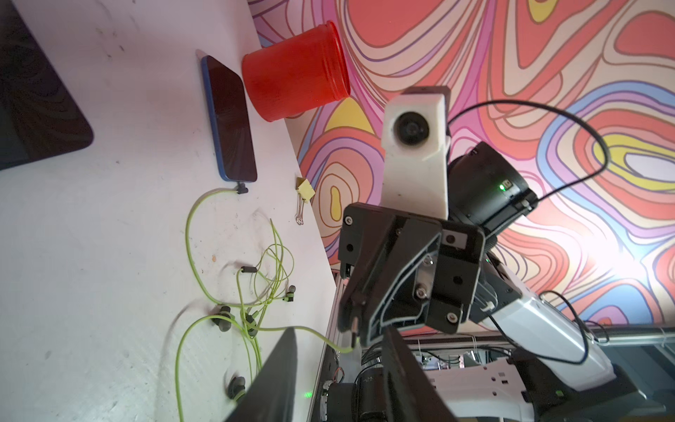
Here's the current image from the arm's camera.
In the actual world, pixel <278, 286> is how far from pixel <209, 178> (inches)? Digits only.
7.3
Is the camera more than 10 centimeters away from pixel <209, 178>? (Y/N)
Y
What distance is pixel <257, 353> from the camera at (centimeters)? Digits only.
29.9
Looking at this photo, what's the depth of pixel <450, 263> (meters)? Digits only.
0.169
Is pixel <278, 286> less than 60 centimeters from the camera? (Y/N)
Y
